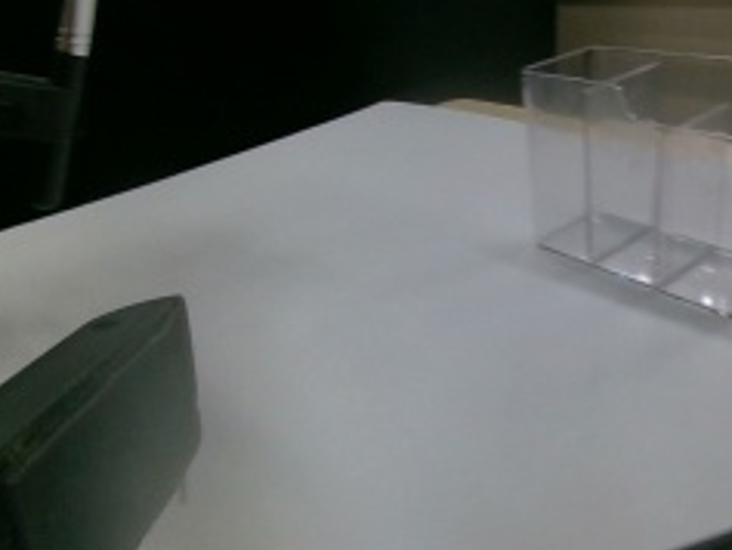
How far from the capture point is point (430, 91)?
125.7cm

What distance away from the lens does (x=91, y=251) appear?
48.2cm

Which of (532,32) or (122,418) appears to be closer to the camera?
(122,418)

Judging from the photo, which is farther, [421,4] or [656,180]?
[421,4]

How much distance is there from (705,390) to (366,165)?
35.6cm

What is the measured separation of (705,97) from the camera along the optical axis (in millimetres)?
305

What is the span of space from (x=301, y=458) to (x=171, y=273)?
20.4 cm

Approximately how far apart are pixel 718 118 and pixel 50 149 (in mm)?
303

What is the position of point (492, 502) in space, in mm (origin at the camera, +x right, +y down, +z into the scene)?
(43, 77, 223)

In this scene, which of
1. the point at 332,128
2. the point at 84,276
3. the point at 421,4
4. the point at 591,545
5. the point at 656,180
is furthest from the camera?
the point at 421,4

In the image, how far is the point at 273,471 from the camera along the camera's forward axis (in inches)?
10.20

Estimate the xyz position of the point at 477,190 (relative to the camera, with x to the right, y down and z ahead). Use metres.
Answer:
(0.078, -0.059, 0.462)

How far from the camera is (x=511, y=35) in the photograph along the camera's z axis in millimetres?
1344

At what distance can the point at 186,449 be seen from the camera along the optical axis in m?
0.088

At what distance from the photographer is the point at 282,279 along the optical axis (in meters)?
0.396

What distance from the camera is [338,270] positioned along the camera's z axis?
0.394 m

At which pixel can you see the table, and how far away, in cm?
(399,397), 28.2 cm

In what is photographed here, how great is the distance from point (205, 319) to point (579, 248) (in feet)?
0.662
